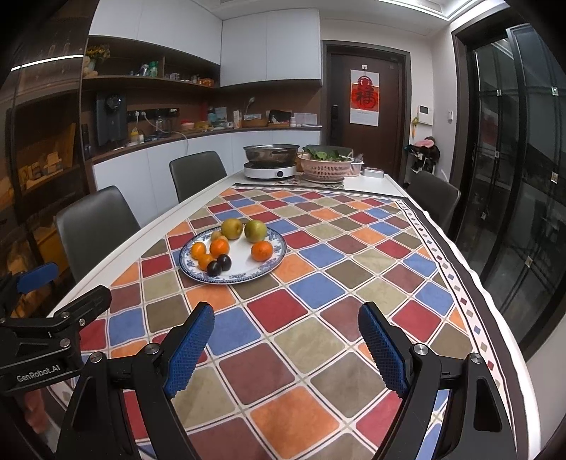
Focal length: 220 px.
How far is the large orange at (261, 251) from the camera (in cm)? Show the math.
True size: about 4.1 cm
Opposite edges: (251, 254), (272, 248)
Apparent size = sqrt((272 - 251)^2 + (254 - 248)^2) = 22 px
Depth = focal length * true size / apparent size = 220 * 4.1 / 22 = 41.0 cm
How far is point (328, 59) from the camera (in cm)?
166.7
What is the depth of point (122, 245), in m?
0.465
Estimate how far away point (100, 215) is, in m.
0.667
